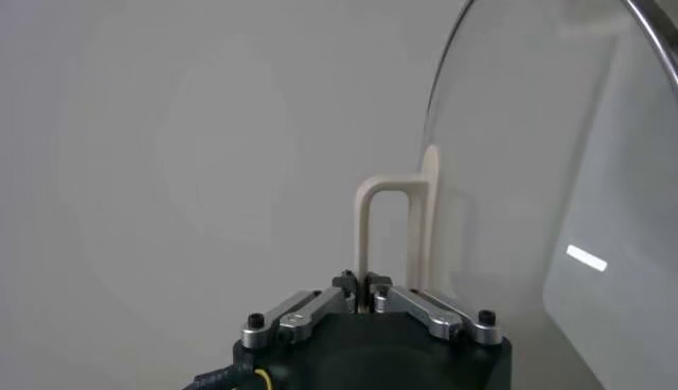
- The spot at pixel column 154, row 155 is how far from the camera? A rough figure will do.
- 23 in
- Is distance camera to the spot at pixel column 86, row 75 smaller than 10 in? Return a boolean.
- false
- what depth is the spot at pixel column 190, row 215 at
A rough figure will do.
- 24 in
